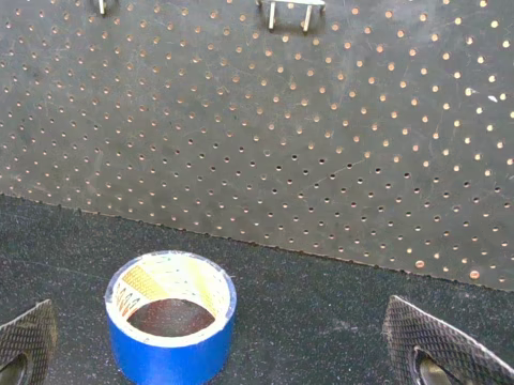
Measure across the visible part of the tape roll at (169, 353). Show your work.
Real size ≈ 8.2 cm
Edge pixels: (107, 317), (235, 317)
Size in pixels = 235 - 107 = 128 px
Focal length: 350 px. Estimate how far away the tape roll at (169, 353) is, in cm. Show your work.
Depth = focal length × real size / size in pixels = 350 × 8.2 / 128 = 22.4 cm
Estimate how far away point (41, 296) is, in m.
0.295
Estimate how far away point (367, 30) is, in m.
0.278
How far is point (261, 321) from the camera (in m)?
0.291
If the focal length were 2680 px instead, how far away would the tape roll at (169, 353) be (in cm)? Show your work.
Depth = focal length × real size / size in pixels = 2680 × 8.2 / 128 = 171.7 cm
